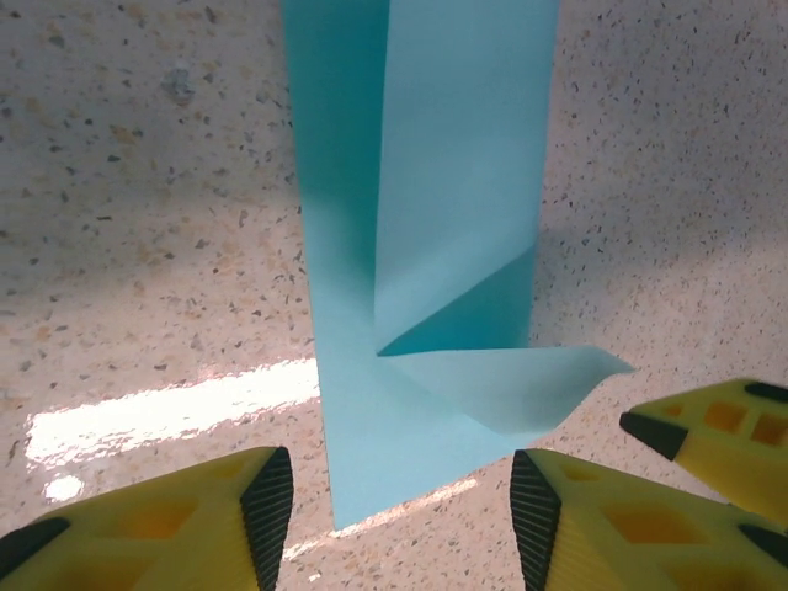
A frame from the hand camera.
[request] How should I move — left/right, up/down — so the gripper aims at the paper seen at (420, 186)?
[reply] right by 6 millimeters, up by 31 millimeters
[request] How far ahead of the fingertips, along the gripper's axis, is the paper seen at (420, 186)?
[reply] 96 millimeters
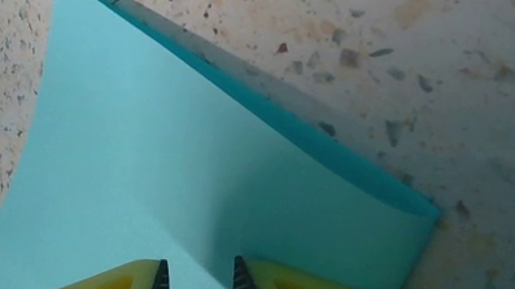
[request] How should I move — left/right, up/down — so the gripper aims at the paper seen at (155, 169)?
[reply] left by 10 millimeters, up by 12 millimeters
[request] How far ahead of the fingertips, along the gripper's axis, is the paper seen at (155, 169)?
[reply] 20 millimeters
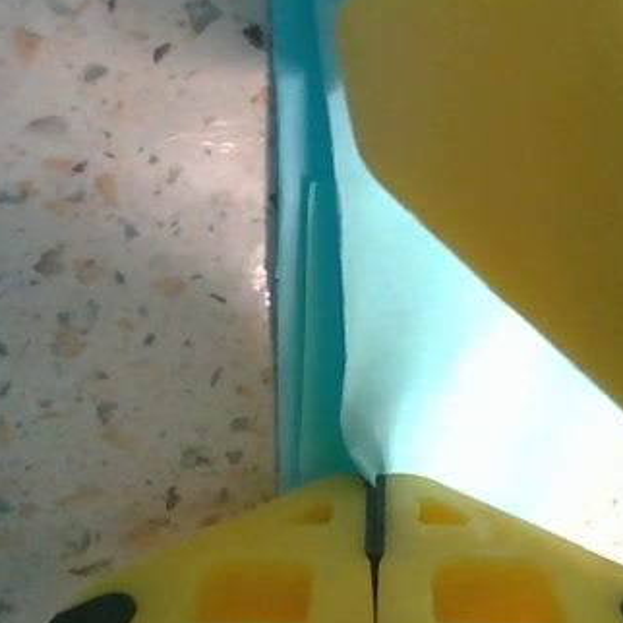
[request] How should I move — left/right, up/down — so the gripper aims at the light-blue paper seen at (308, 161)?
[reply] left by 7 millimeters, up by 44 millimeters
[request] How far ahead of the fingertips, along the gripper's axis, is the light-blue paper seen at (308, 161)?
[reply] 8 millimeters
